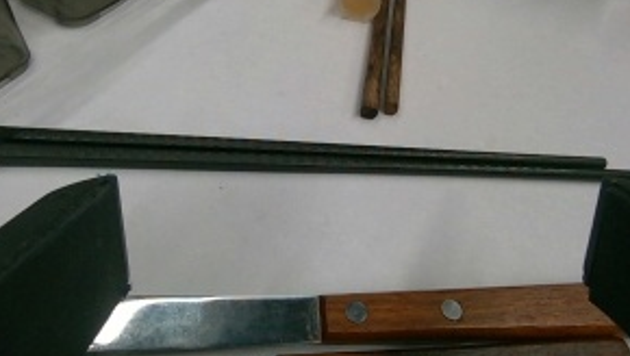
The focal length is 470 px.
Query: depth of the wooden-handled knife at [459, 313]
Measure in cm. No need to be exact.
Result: 13 centimeters
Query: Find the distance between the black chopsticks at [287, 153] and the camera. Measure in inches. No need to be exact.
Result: 7 inches
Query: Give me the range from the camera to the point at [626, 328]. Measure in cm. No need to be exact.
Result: 8 centimeters
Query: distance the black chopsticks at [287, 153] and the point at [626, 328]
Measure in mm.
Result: 115 millimeters
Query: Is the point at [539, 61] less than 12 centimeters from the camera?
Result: no
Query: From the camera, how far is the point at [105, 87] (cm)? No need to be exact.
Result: 18 centimeters
